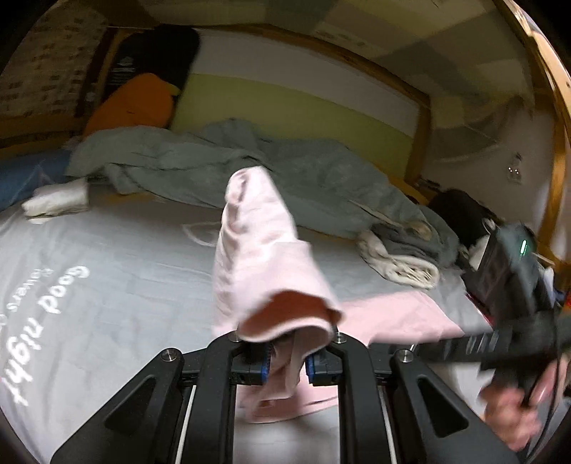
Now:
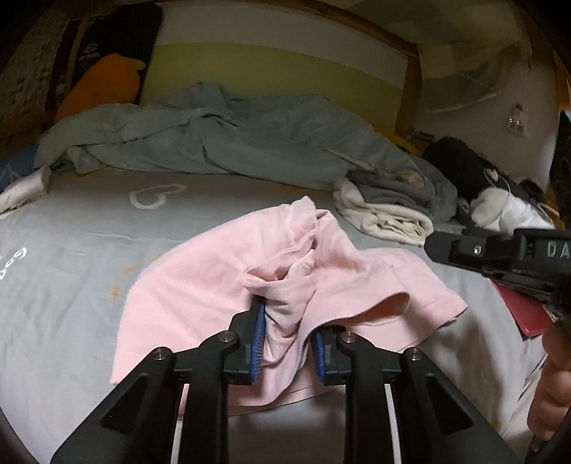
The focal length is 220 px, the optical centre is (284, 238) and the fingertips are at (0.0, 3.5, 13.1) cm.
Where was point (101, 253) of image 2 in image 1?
[184, 286]
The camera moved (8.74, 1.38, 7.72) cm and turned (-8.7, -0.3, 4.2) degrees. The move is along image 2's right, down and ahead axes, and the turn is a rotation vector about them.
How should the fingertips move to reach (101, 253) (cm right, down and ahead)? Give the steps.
Match in image 1: (184, 286)
Lens distortion: too large to triangulate
Estimated depth: about 18.8 cm
Right of the camera: about -21.0 cm
Down from the camera: about 1.7 cm
From the fingertips = (right, down, depth) - fingertips = (-21.0, 1.7, 18.8) - (0.0, 3.5, 13.1) = (-21.0, -1.8, 5.7) cm
Between the fingers? no
